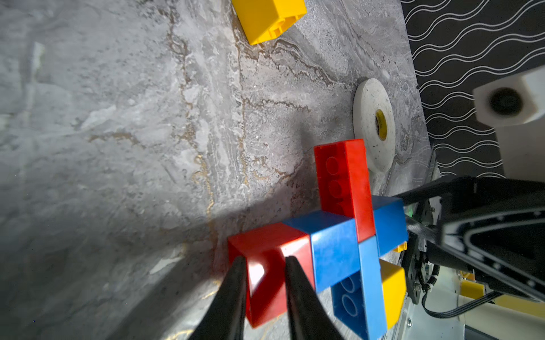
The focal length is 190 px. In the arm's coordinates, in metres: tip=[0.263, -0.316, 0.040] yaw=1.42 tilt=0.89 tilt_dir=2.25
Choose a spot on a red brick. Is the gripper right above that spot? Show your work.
Red brick: pixel (268, 294)
Where the gripper would land: (268, 268)
Offset right in the picture ≈ -0.002 m
Offset up in the picture ≈ -0.009 m
Picture right, in the arm's axes = (cos(yaw), sin(yaw)) = (cos(1.42), sin(1.42)) = (0.150, 0.989)
Picture up, in the arm's axes = (-sin(yaw), cos(yaw)) = (-0.989, 0.150)
Move = offset right × picture right + offset up × picture up = -0.002 × (0.150, 0.989) + (-0.009) × (-0.989, 0.150) = (0.009, -0.003) m
Goal = tip + move = (0.263, -0.316) + (0.009, -0.003) = (0.272, -0.319) m
Distance to move = √(0.009² + (-0.003)²) = 0.009 m
Lined up (within 0.02 m)? 0.009 < 0.02, so yes
